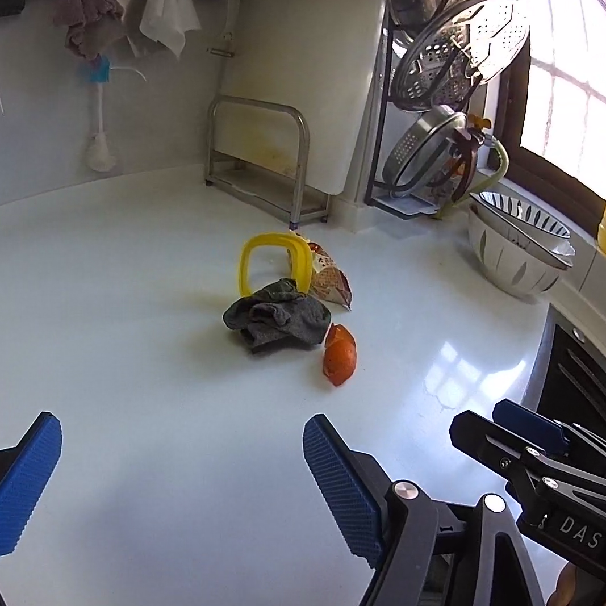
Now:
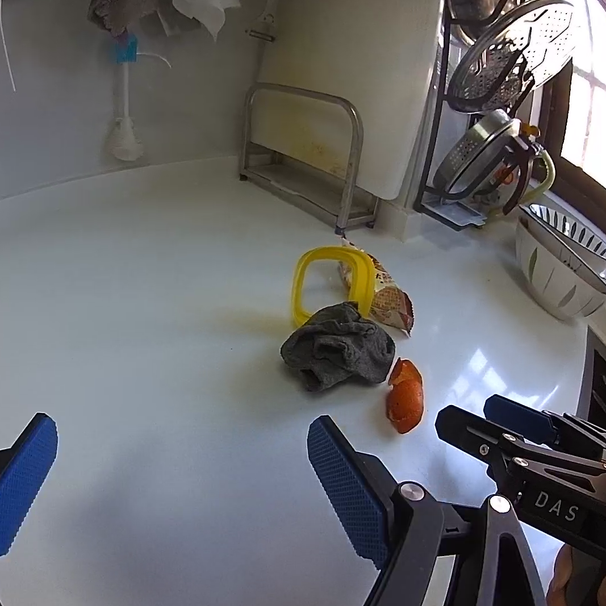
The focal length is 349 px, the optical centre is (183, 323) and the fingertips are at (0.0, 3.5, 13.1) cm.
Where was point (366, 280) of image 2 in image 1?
[304, 261]
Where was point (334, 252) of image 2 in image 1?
[276, 238]
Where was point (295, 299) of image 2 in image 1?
[240, 279]
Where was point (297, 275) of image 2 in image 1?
[242, 258]
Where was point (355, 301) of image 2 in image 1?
[293, 278]
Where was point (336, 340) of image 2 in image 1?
[268, 305]
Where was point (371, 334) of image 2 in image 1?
[301, 301]
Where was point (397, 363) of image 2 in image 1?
[331, 328]
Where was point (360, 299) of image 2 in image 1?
[299, 277]
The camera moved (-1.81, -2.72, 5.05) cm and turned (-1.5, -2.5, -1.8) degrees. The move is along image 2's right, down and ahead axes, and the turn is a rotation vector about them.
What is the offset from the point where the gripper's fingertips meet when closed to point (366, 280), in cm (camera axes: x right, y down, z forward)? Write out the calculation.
Same point in image 1: (304, 261)
Lens distortion: too large to triangulate
Estimated depth: about 24.9 cm
Right of the camera: about 14.6 cm
Down from the camera: about -3.5 cm
From the fingertips = (right, down, depth) - fingertips = (14.6, -3.5, 24.9) - (0.0, 3.5, 13.1) = (14.6, -7.0, 11.8) cm
Between the fingers? no
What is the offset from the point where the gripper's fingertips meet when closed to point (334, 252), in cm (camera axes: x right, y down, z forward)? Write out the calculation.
Same point in image 1: (276, 238)
Lens distortion: too large to triangulate
Estimated depth: about 24.1 cm
Right of the camera: about 11.4 cm
Down from the camera: about -5.4 cm
From the fingertips = (right, down, depth) - fingertips = (11.4, -5.4, 24.1) - (0.0, 3.5, 13.1) = (11.4, -8.9, 11.0) cm
Between the fingers? no
